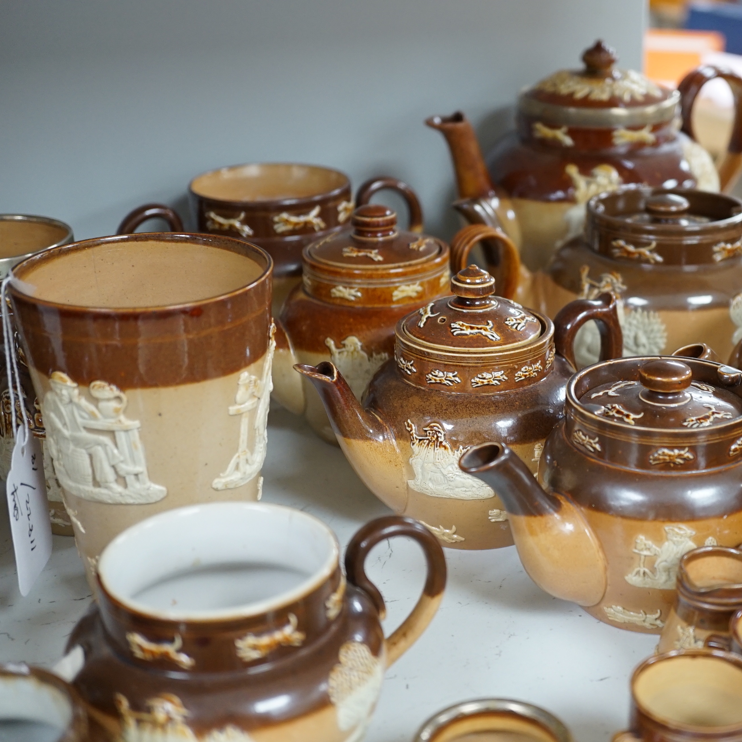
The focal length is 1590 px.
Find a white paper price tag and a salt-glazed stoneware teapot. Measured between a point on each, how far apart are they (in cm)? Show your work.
White paper price tag: at (28, 510), depth ≈ 59.6 cm
Salt-glazed stoneware teapot: at (651, 477), depth ≈ 56.9 cm
Offset across the image ≈ 23.2 cm
Depth offset = 59.6 - 56.9 = 2.7 cm
Total distance = √(offset across the image² + depth offset²) = √(23.2² + 2.7²) = 23.4 cm
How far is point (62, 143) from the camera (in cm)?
75.6
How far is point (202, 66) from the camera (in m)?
0.783
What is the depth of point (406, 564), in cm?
64.7
